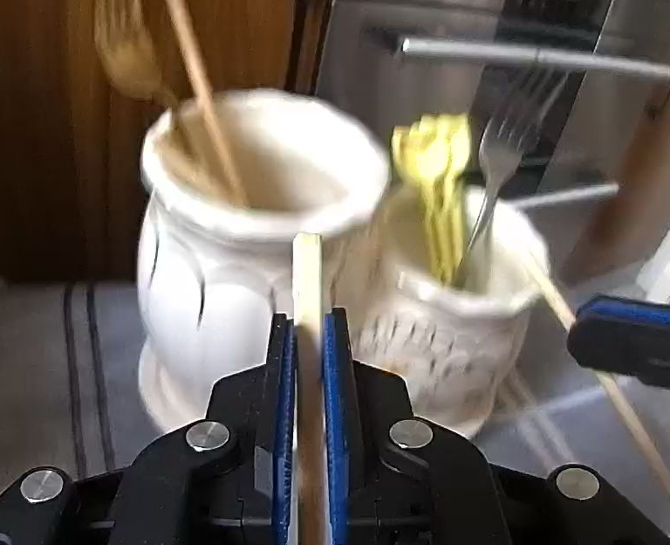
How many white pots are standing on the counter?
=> There are two white pots.
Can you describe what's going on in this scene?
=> A black gripper with blue-lined jaws is holding a pale wooden stick in front of two white pots. The pots hold utensils, including a silver fork and some yellow ones. Behind them are a brown wood-grain panel and a shiny metal appliance with a handle.
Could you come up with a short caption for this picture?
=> Robot gripper at work in the kitchen
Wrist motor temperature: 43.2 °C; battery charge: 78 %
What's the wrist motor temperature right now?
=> The wrist motor temperature is 43.2 °C.
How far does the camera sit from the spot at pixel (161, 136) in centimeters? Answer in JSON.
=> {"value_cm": 17.3}
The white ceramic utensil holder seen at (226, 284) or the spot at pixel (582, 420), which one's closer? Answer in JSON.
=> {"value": "white ceramic utensil holder seen at (226, 284)"}
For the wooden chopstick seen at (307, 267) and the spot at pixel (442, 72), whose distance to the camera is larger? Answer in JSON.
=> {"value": "spot at pixel (442, 72)"}
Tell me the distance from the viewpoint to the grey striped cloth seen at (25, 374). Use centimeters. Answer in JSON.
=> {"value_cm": 25.7}
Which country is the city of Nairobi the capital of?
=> Nairobi is the capital of Kenya.
